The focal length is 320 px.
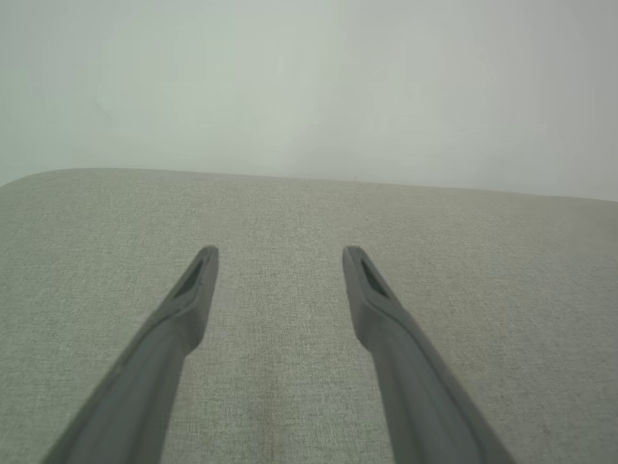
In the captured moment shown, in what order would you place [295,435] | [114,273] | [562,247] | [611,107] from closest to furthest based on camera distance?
[295,435] < [114,273] < [562,247] < [611,107]

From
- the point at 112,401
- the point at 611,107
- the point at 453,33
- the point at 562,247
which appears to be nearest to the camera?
the point at 112,401

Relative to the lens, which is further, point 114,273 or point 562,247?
point 562,247

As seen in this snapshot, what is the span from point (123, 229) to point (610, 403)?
40.4 cm

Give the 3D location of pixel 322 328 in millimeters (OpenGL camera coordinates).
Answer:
(9, -69, -228)

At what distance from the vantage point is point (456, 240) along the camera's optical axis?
34.5cm

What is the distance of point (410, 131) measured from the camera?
1.935 feet

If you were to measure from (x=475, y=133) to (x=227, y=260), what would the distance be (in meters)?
0.553

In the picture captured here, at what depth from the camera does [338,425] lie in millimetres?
184

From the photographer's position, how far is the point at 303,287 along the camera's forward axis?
0.254 metres

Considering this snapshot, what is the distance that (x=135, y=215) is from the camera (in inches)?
11.96

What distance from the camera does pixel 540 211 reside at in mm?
459

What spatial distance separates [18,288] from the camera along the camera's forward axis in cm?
21.7

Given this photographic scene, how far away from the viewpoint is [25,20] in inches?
15.34

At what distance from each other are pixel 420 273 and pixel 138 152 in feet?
1.644

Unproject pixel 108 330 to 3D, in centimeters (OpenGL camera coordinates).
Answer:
(-13.6, -6.7, -20.1)

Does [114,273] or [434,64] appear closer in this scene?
[114,273]

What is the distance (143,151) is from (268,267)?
0.409 metres

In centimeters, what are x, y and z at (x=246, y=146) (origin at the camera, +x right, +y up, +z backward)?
(-11.2, 15.4, -55.6)

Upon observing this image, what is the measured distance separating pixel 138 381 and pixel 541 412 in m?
0.252

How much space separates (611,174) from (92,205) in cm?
97.5

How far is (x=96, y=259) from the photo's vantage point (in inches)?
9.81

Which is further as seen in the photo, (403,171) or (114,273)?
(403,171)
